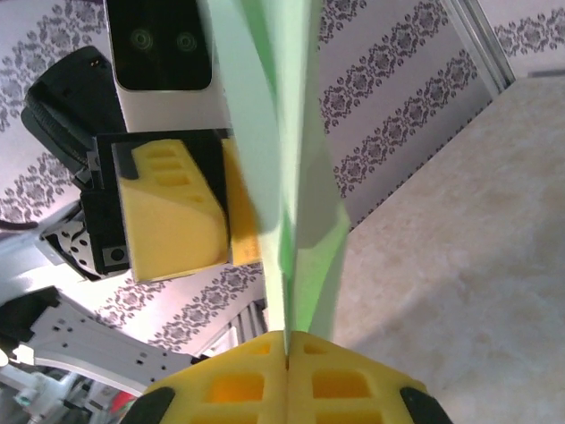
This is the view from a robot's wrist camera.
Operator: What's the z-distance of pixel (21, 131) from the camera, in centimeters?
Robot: About 60.9 centimeters from the camera.
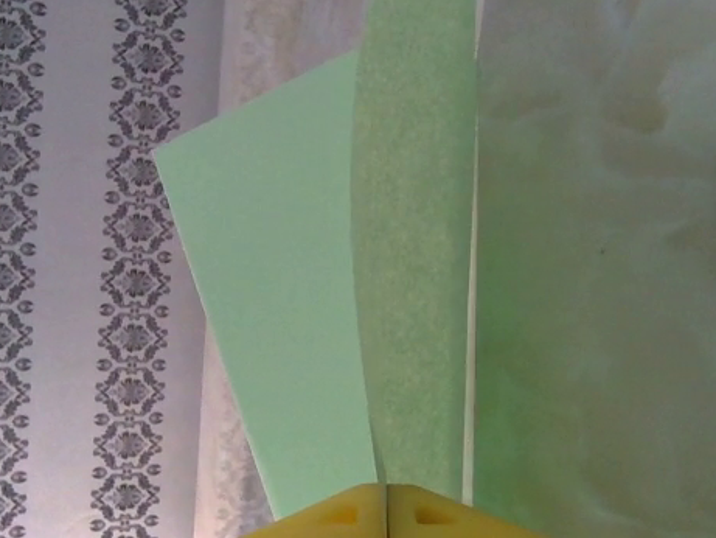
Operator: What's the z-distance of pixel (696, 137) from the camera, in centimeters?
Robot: About 8.5 centimeters from the camera.
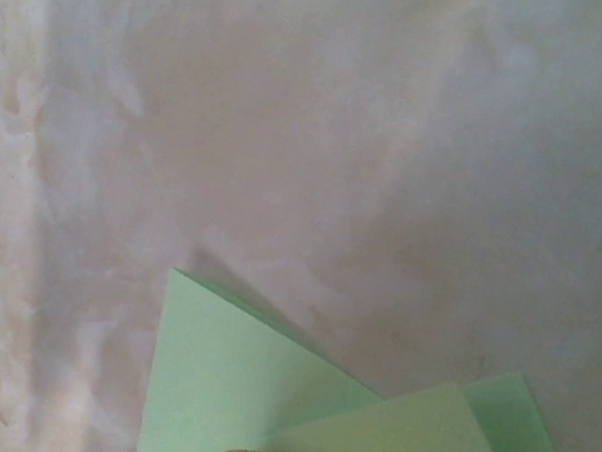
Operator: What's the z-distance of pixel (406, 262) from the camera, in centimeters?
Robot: About 7.6 centimeters from the camera.
